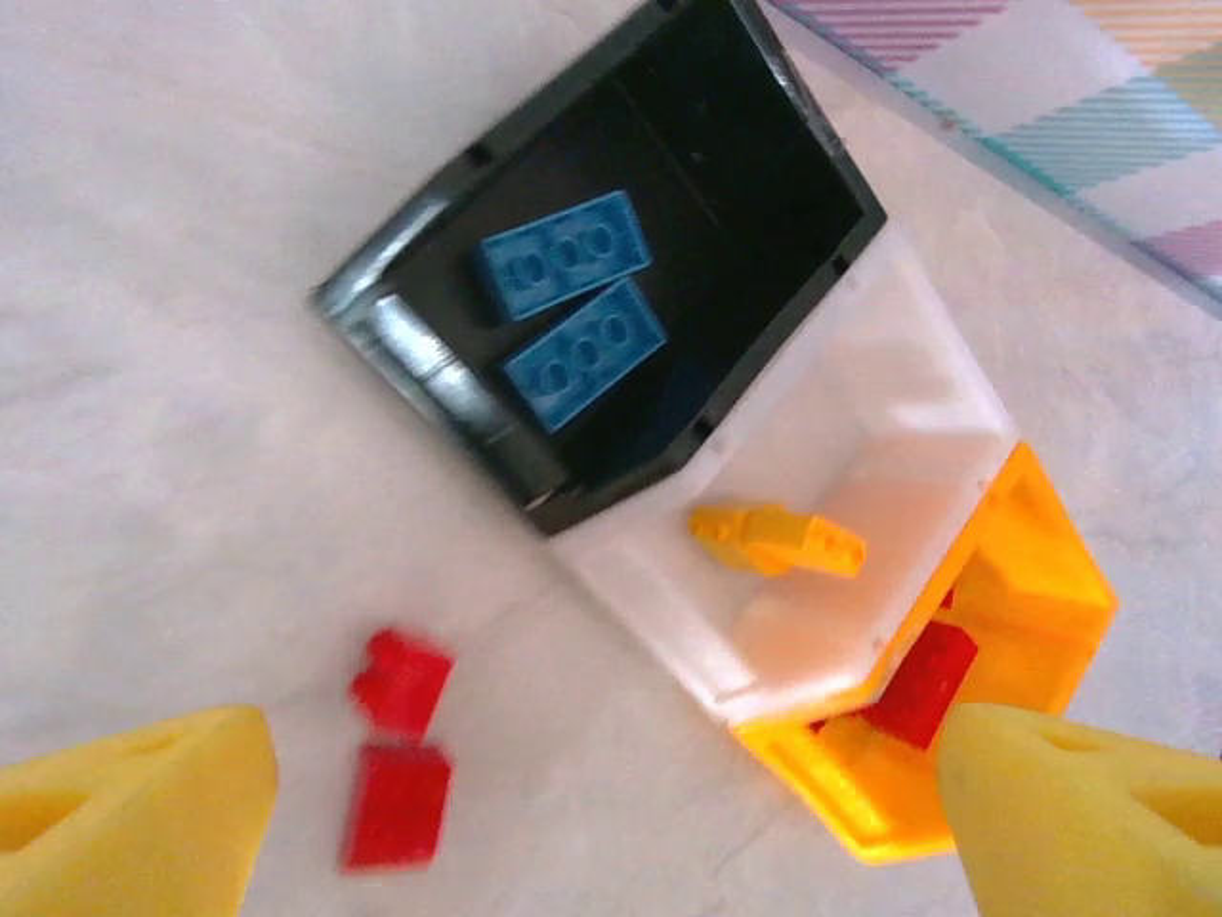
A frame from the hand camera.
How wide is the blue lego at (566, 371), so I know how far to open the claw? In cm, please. Best guess: 3.1 cm.
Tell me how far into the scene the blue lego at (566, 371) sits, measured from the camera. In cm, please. 29.0 cm, roughly.
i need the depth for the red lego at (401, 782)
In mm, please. 272 mm.
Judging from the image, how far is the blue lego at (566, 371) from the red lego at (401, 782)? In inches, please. About 6.4 in apart.
